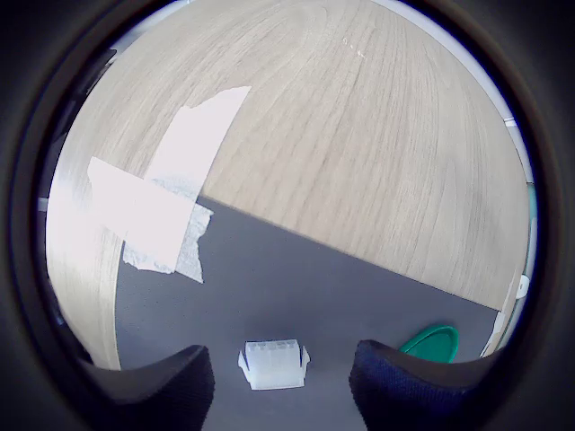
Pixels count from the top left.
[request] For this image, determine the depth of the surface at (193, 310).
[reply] Approximately 9.7 centimeters.
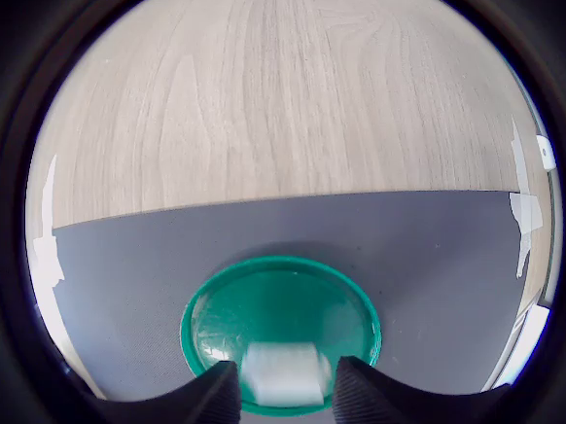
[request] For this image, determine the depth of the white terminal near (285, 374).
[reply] Approximately 10.4 centimeters.
